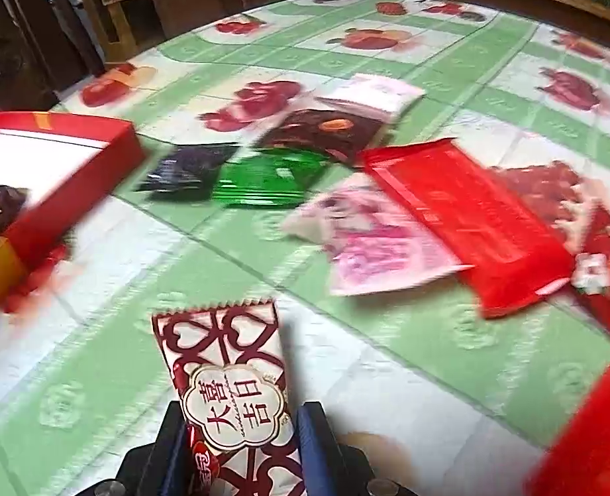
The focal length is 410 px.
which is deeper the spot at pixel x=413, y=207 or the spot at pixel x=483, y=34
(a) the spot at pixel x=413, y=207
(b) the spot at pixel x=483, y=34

b

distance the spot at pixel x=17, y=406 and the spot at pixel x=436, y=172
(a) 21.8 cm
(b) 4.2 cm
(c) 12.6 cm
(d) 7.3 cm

a

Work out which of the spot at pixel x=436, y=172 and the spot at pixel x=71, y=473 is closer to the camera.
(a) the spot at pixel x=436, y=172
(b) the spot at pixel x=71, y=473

b

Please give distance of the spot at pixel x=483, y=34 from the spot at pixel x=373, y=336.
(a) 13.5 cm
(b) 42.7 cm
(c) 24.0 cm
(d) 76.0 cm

b

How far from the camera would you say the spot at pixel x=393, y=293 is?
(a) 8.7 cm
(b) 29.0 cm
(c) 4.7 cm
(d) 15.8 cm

d

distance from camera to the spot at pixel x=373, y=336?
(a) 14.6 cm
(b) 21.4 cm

a

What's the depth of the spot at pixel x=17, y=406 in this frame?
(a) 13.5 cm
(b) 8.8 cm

a

